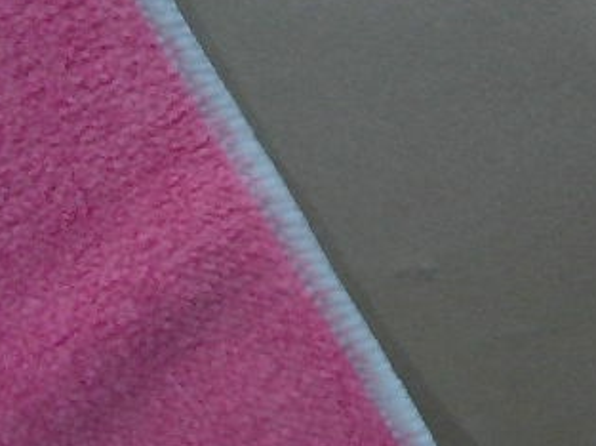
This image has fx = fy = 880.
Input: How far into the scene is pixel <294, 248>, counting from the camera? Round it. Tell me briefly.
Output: The camera sees pixel <294, 248> at a depth of 0.17 m.
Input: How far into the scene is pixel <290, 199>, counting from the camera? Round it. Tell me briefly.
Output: The camera sees pixel <290, 199> at a depth of 0.17 m.
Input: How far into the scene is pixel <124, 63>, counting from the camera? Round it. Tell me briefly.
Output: The camera sees pixel <124, 63> at a depth of 0.17 m.
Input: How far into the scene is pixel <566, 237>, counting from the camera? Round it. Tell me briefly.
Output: The camera sees pixel <566, 237> at a depth of 0.16 m.
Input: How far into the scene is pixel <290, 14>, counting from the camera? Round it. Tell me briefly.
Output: The camera sees pixel <290, 14> at a depth of 0.17 m.
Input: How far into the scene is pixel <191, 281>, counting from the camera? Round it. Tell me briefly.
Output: The camera sees pixel <191, 281> at a depth of 0.17 m.
